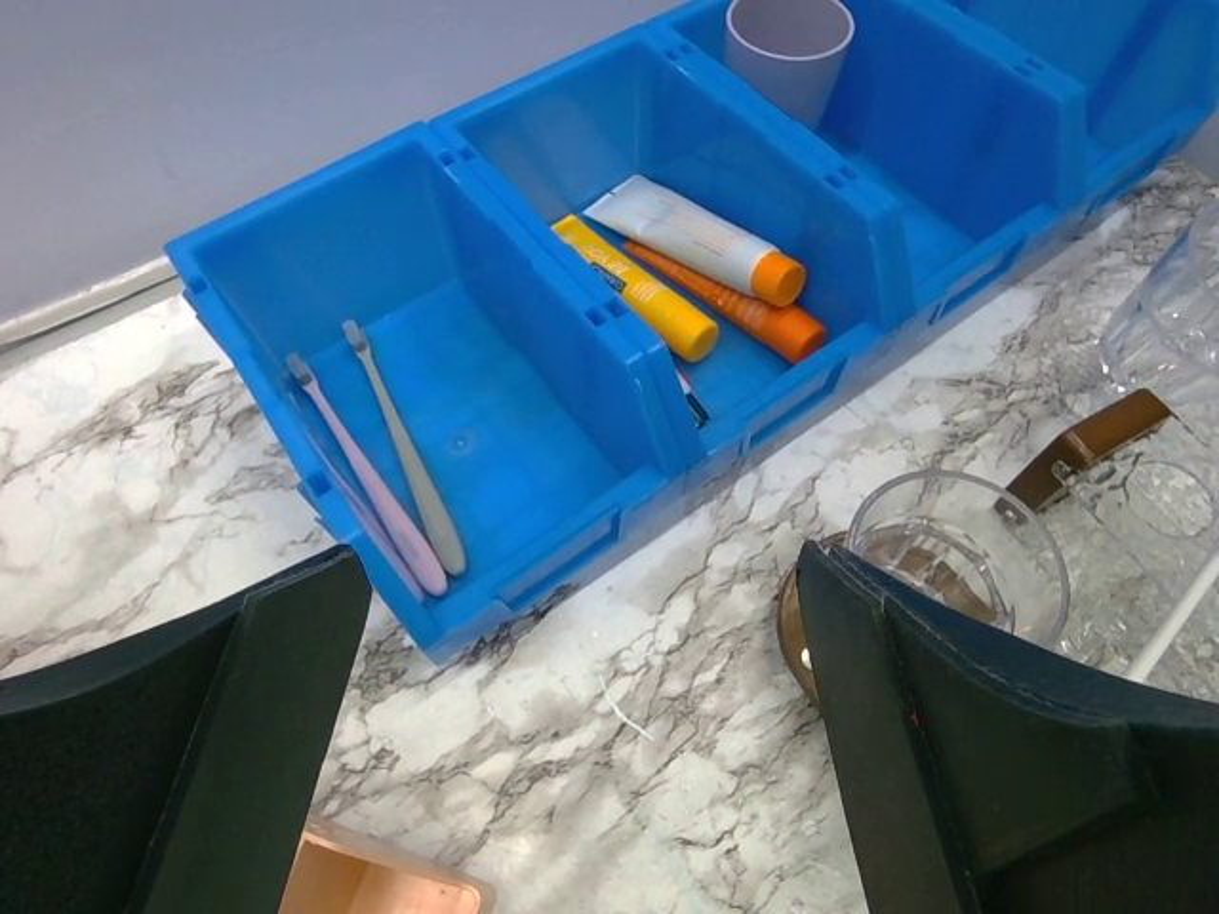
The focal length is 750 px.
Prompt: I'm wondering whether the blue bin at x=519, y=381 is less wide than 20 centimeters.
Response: Yep.

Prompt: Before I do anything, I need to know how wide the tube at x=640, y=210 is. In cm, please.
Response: 3.6

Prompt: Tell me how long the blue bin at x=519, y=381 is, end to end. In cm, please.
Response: 25.1

